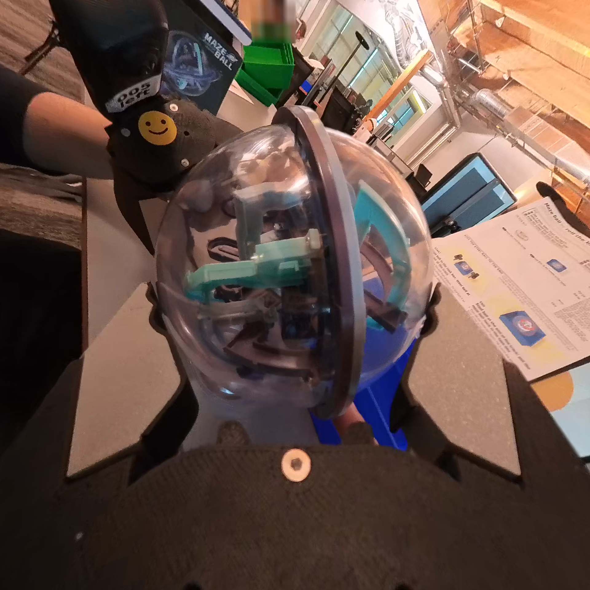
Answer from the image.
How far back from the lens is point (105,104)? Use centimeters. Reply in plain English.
The distance from the camera to point (105,104) is 15.6cm.

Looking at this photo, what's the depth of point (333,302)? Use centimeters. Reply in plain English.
Relative to the camera, point (333,302) sits at a depth of 8.4cm.

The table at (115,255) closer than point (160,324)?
No.

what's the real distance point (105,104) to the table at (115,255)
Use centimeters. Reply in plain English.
A straight line from point (105,104) to the table at (115,255) would be 15.3cm long.

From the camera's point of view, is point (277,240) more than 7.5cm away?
Yes.

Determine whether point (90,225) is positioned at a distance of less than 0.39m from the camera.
Yes.

